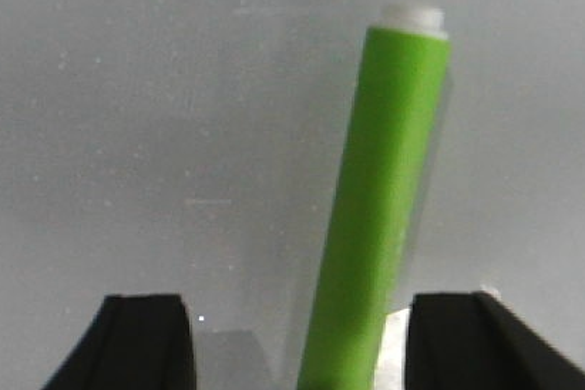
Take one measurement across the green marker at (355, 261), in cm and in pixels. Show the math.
Actual size ~ 1.4 cm
Edge pixels: (324, 255), (396, 271)
Apparent size = sqrt((396 - 324)**2 + (271 - 255)**2) = 74 px
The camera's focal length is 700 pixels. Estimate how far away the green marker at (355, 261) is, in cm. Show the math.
Distance = focal length * actual size / apparent size = 700 * 1.4 / 74 = 13.2 cm
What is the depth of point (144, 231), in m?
0.15
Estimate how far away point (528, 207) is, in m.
0.14
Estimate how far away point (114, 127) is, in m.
0.15
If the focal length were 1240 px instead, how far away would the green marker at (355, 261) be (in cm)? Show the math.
Distance = focal length * actual size / apparent size = 1240 * 1.4 / 74 = 23.5 cm
